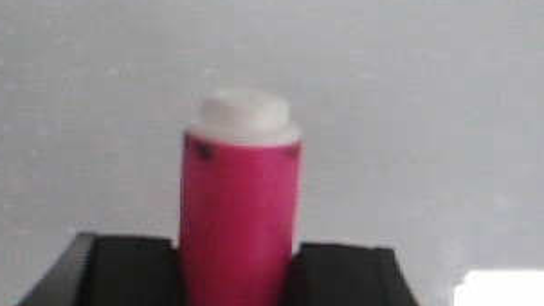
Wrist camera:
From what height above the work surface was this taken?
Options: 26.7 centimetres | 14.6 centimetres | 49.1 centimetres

14.6 centimetres

